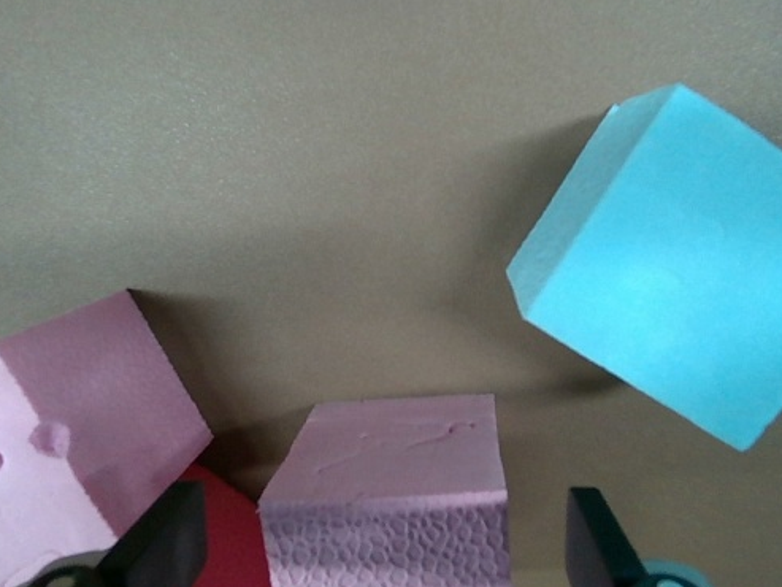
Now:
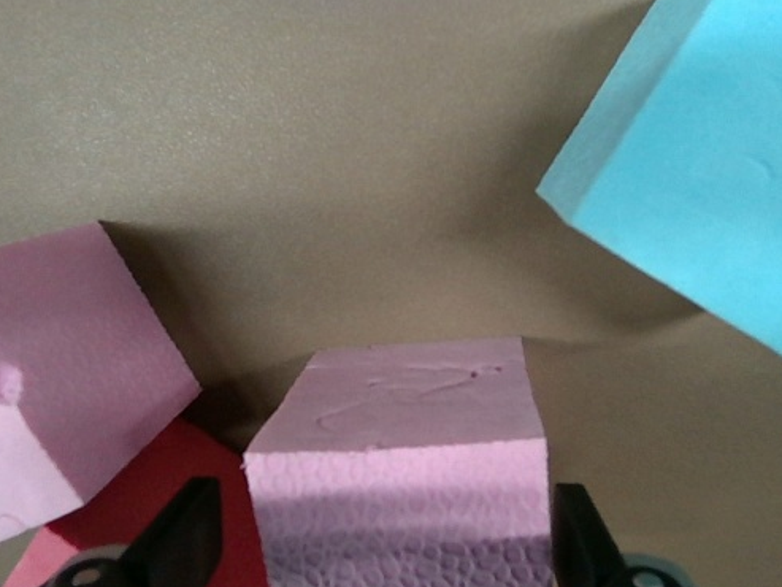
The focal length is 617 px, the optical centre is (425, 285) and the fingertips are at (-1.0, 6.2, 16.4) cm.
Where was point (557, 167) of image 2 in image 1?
[522, 254]
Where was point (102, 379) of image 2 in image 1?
[132, 431]
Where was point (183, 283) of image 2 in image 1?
[198, 343]
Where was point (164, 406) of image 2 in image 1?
[182, 453]
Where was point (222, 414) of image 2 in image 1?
[231, 459]
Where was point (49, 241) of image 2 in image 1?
[88, 312]
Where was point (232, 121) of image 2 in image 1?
[246, 206]
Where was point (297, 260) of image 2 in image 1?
[300, 326]
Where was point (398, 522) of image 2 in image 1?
[384, 559]
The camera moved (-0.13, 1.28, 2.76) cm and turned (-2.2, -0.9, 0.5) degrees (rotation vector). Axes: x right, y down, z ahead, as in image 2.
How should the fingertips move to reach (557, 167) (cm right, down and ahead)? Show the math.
Same point in image 1: (522, 254)
Lens distortion: small
Without the rotation = (522, 254) rotated by (2.2, 0.9, -0.5) degrees = (532, 229)
Parallax in y = 229 − 167 = 62 px
Pixels from centre = 229 − 285 = -56 px
Depth = (focal length × move down − pixels from centre × move ahead) / parallax = (617 × 1.28 − (-56) × 2.76) / 62 = (789.76 − (-154.56)) / 62 = 944.32 / 62 = 15.2 cm
Right of the camera = (x − centre x) × depth / focal length = (557 − 425) × 15.2 / 617 = 3.3 cm
Down from the camera = (y − centre y) × depth / focal length = (167 − 285) × 15.2 / 617 = -2.9 cm
Offset = (right, down, depth) − fingertips = (3.3, -2.9, 15.2) − (-1.0, 6.2, 16.4) = (4.3, -9.1, -1.2) cm
Between the fingers? no
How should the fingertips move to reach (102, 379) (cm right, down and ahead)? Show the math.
Same point in image 1: (132, 431)
Lens distortion: small
Without the rotation = (132, 431) rotated by (2.2, 0.9, -0.5) degrees = (147, 408)
Parallax in x = 147 − 102 = 45 px
Pixels from centre = 147 − 425 = -278 px
Depth = (focal length × move right − pixels from centre × move ahead) / parallax = (617 × (-0.13) − (-278) × 2.76) / 45 = (-80.21 − (-767.28)) / 45 = 687.07 / 45 = 15.3 cm
Right of the camera = (x − centre x) × depth / focal length = (102 − 425) × 15.3 / 617 = -8.0 cm
Down from the camera = (y − centre y) × depth / focal length = (379 − 285) × 15.3 / 617 = 2.3 cm
Offset = (right, down, depth) − fingertips = (-8.0, 2.3, 15.3) − (-1.0, 6.2, 16.4) = (-7.0, -3.9, -1.1) cm
Between the fingers? no
